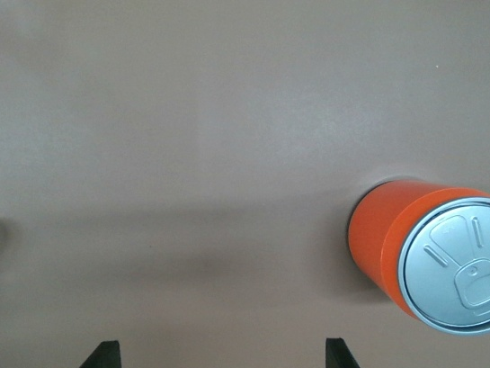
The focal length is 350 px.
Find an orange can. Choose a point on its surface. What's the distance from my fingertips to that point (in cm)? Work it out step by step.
Where the fingertips would meet: at (223, 344), depth ≈ 16.4 cm
Orange can: at (447, 249), depth ≈ 39.9 cm
Ahead = object depth − fingertip depth = 39.9 − 16.4 = 23.5 cm
Right of the fingertips ≈ 24.2 cm
Down from the fingertips ≈ -2.2 cm
Straight-line distance = √(ahead² + right² + down²) = √(23.5² + 24.2² + (-2.2)²) = 33.8 cm
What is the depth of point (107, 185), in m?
0.610
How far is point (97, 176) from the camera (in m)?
0.609
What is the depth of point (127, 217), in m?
0.618
